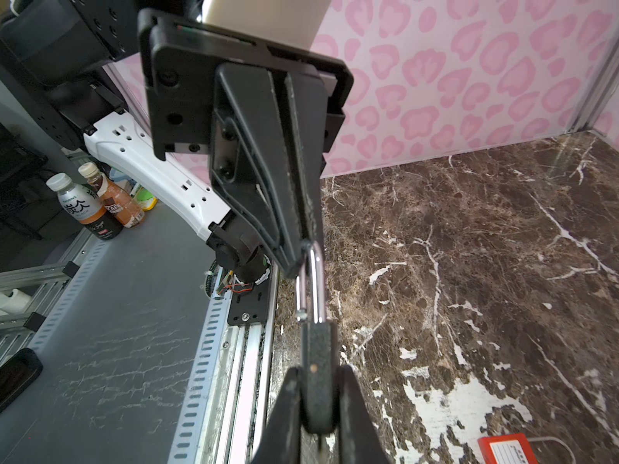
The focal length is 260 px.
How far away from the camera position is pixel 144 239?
0.658 meters

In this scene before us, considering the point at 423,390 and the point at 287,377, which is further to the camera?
the point at 423,390

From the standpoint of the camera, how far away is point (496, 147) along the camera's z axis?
0.594 metres

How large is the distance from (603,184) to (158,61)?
713 millimetres

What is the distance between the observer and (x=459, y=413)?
1.025ft

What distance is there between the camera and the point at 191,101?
0.114 m

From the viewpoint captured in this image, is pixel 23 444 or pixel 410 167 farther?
pixel 410 167

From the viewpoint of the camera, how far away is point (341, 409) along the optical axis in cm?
7.1

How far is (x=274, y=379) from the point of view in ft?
1.268

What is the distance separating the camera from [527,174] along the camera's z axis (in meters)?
0.523

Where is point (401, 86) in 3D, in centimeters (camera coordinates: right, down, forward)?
(20.7, -30.5, 57.7)

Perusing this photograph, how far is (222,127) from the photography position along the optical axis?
114 mm

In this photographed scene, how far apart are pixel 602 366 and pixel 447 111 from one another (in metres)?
0.524

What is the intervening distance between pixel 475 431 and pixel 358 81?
1.985 feet

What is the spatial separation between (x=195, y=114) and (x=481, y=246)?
48.6cm

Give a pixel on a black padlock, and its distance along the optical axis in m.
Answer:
(318, 386), 0.077 m

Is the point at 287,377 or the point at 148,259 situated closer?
the point at 287,377

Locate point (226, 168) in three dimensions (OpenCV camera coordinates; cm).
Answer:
(-4.3, -3.1, 13.8)
